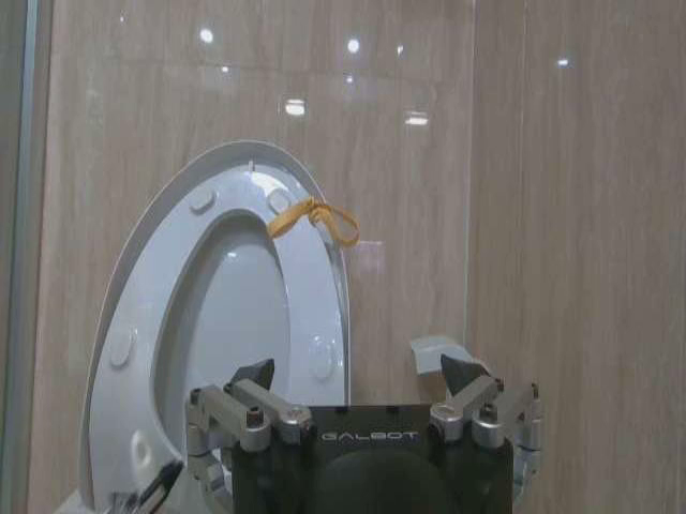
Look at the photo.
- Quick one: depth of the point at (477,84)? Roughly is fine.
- 69 cm
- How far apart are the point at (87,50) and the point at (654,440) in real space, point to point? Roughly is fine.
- 105 cm
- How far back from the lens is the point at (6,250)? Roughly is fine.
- 71 cm
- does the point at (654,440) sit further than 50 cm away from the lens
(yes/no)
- no
